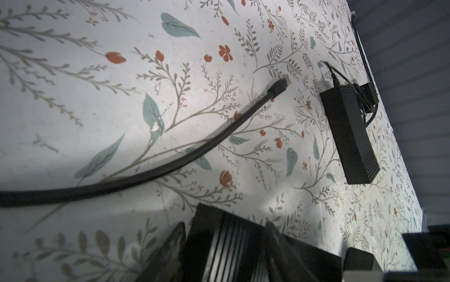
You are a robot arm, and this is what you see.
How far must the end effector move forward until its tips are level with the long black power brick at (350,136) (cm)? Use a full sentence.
Along the tool axis, the long black power brick at (350,136) sits beyond the tool tip by 14.5cm.
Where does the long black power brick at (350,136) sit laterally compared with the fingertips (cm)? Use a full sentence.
With respect to the gripper tips, the lateral displacement of the long black power brick at (350,136) is 18.7cm right.
